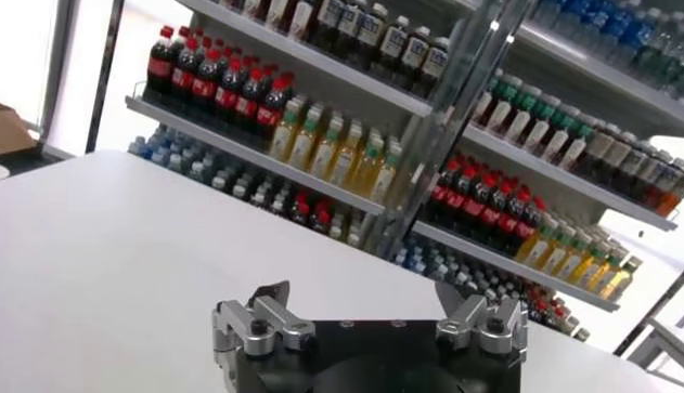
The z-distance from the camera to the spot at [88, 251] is 15.4 inches.
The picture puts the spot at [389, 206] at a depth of 45.5 inches.
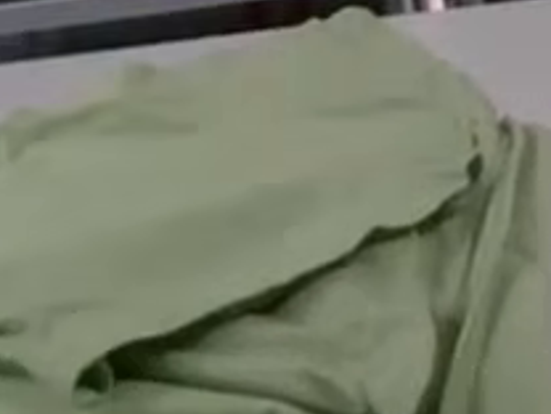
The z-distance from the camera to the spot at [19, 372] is 12.3 inches.
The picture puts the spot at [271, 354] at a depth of 11.3 inches.
